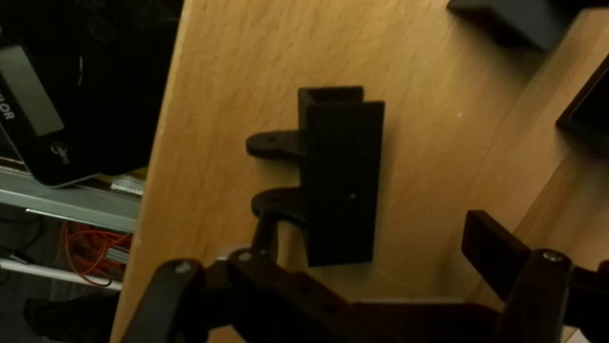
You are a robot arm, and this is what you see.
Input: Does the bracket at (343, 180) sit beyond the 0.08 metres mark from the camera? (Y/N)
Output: Y
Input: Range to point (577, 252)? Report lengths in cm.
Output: Close to 23.0 centimetres.
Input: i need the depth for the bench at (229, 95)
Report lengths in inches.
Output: It's about 6.4 inches away.
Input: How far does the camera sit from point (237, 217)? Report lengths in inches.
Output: About 7.5 inches.
